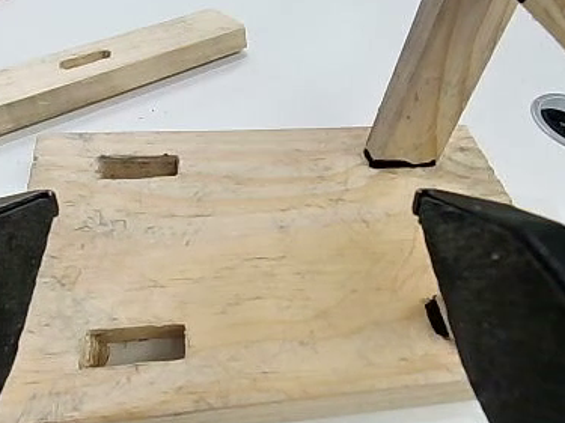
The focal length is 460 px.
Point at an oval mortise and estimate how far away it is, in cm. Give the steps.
Position in the image: (112, 166)
Opposite edges: (98, 167), (178, 165)
Size in the image = sqrt((178 - 98)**2 + (167 - 165)**2) = 80 px
Real size ~ 3.9 cm
Distance = focal length * real size / size in the image = 460 * 3.9 / 80 = 22.4 cm
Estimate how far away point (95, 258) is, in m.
0.188
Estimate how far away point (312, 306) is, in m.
0.183
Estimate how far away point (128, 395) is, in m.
0.158
